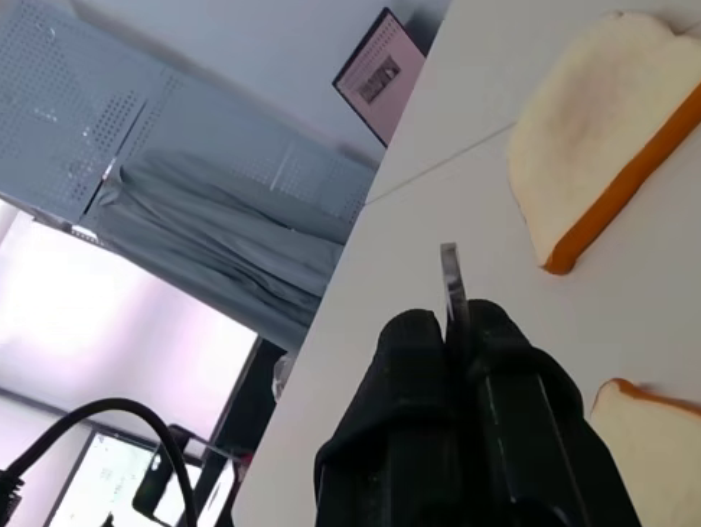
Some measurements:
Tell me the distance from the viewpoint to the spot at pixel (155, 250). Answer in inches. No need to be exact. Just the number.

57

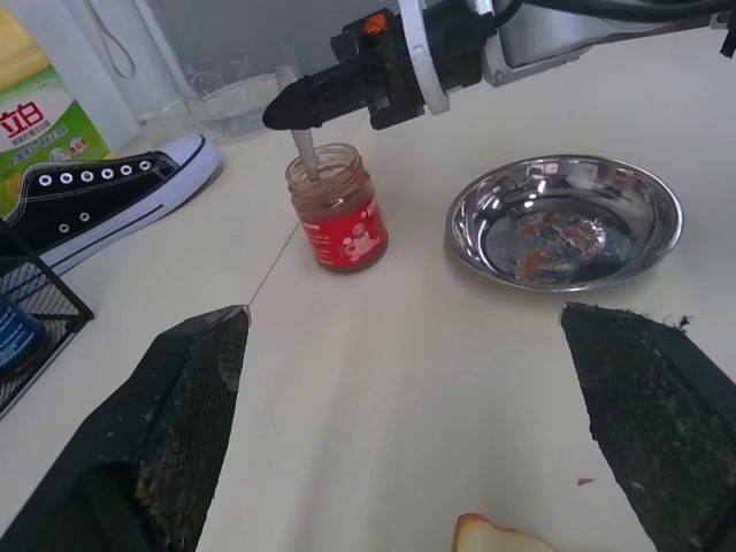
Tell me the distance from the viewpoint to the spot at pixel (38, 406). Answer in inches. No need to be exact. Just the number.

13

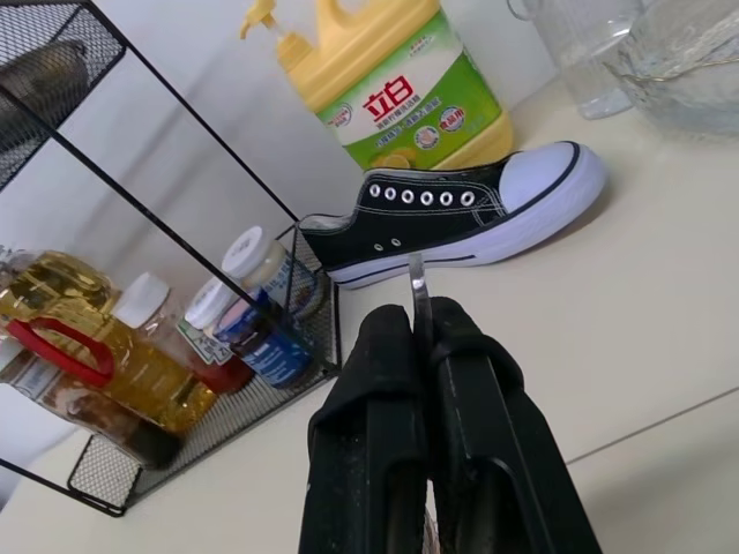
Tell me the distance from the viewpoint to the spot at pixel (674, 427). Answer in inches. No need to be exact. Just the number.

8

